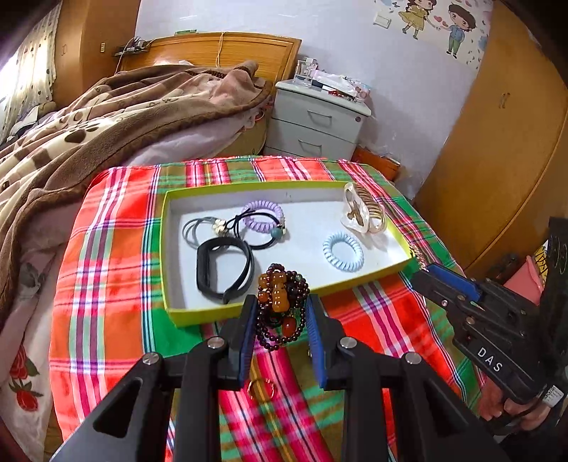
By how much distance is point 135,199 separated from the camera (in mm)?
233

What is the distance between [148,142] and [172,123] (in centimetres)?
8.4

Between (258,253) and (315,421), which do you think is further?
(258,253)

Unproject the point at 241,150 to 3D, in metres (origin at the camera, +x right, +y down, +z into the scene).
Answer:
(-0.148, -0.352, 0.754)

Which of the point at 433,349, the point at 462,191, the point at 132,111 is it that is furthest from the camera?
the point at 462,191

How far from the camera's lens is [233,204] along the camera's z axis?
0.266 m

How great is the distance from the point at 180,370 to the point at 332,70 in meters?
1.407

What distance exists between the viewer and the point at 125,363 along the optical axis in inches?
4.89

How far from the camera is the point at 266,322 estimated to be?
109mm

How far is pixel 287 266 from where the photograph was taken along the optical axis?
227 mm

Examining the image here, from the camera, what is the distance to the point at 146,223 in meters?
0.223

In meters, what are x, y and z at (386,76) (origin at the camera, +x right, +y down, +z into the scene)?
(0.605, -0.961, 0.868)

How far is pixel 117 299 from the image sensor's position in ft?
0.518

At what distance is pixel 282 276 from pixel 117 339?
15.6 centimetres

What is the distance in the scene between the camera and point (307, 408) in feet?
0.457

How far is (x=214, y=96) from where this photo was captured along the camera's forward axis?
2.317 ft

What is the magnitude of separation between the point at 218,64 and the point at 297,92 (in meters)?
0.698

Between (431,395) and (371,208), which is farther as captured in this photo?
(371,208)

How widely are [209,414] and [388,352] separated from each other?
20.1 cm

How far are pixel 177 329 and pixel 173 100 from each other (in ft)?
2.951

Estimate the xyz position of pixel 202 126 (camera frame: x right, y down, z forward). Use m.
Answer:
(-0.206, -0.312, 0.491)

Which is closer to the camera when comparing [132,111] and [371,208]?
[371,208]

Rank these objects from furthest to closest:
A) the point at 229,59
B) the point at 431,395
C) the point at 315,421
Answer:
the point at 229,59, the point at 315,421, the point at 431,395
